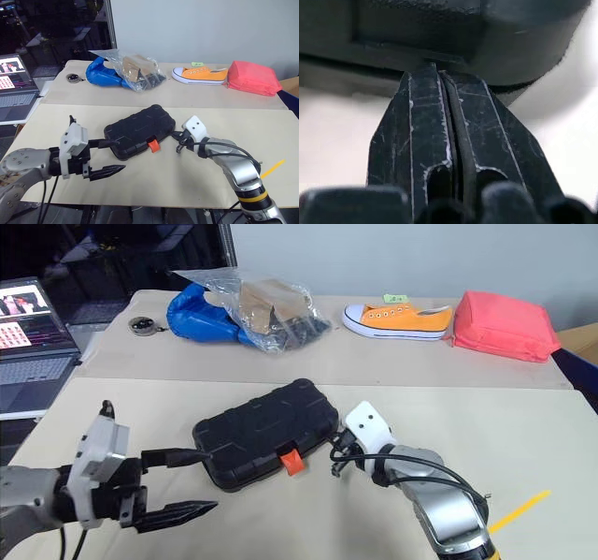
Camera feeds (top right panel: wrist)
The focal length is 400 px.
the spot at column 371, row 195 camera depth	6.0 cm
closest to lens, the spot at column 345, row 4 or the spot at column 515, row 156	the spot at column 515, row 156
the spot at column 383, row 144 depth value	7.9 cm
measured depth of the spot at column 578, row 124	12.6 cm
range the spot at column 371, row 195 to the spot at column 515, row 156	2.5 cm
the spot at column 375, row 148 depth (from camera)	8.0 cm
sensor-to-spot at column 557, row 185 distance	6.6 cm
